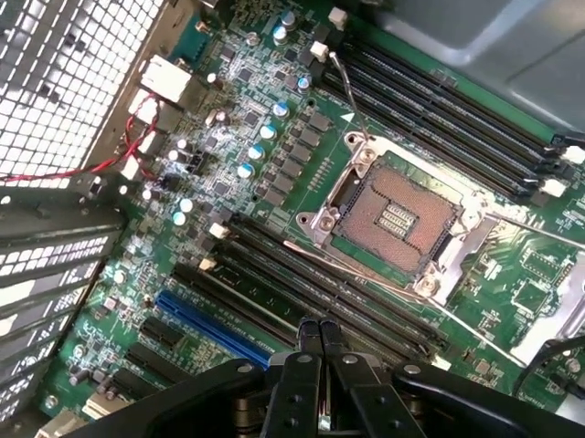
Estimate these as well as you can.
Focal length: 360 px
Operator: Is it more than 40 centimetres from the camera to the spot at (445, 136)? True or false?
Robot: false
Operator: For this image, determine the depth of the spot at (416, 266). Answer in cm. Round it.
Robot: 21 centimetres
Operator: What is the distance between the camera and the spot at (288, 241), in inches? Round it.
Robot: 9 inches
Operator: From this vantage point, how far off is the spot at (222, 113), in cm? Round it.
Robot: 21 centimetres
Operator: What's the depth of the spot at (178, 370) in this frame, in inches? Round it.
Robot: 9 inches
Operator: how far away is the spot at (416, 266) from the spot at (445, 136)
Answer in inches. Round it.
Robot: 3 inches
